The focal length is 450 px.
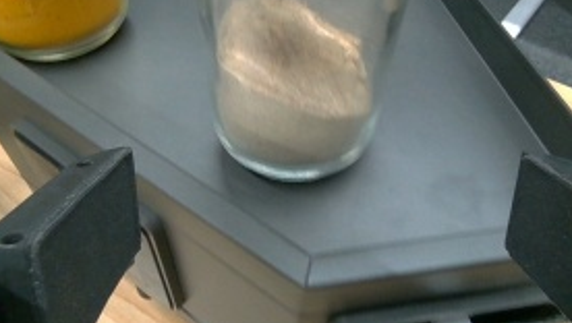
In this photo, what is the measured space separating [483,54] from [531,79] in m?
0.037

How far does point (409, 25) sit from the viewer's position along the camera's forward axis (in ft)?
0.863

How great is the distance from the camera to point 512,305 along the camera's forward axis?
141mm

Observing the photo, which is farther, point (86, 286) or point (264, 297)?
point (264, 297)

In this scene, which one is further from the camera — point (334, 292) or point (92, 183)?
point (334, 292)

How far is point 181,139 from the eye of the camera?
194mm

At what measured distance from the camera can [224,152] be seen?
0.624 feet

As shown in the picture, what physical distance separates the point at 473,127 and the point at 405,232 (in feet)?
0.239

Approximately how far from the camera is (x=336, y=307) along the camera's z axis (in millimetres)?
134

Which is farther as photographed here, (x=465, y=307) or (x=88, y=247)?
(x=465, y=307)

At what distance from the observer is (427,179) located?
7.50 inches

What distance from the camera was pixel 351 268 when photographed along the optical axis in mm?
126

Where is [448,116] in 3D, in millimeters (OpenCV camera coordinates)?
(78, -22, 216)

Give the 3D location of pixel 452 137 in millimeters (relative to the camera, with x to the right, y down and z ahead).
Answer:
(77, -11, 207)

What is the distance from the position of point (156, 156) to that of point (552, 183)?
110 millimetres

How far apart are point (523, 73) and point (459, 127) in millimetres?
48

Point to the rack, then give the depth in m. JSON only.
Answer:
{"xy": [485, 129], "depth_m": 0.212}

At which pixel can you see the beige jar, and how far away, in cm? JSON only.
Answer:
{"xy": [301, 85], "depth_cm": 13.8}

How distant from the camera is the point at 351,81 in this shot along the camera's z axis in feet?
0.465
